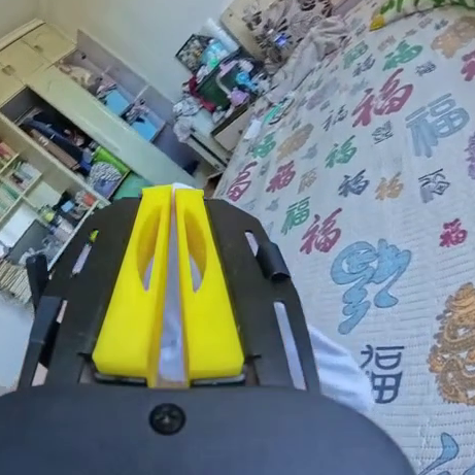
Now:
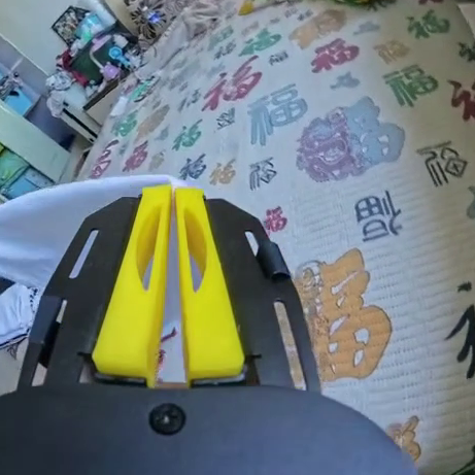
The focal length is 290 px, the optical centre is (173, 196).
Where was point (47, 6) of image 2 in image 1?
[171, 35]
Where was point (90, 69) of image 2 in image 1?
[216, 95]
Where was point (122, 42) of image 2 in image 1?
[247, 67]
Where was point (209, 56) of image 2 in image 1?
[347, 73]
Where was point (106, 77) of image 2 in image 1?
[234, 102]
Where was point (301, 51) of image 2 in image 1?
[447, 60]
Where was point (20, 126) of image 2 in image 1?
[146, 150]
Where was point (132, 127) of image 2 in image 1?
[271, 148]
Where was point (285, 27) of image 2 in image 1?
[424, 37]
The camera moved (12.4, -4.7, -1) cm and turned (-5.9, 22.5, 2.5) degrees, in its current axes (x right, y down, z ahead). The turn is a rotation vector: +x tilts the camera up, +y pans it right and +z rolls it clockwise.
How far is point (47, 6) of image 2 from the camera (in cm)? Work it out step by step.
In image 1: (171, 35)
Lens distortion: too large to triangulate
Estimated depth: about 254.2 cm
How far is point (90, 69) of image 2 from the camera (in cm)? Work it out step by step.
In image 1: (216, 95)
Lens distortion: too large to triangulate
Estimated depth: about 258.1 cm
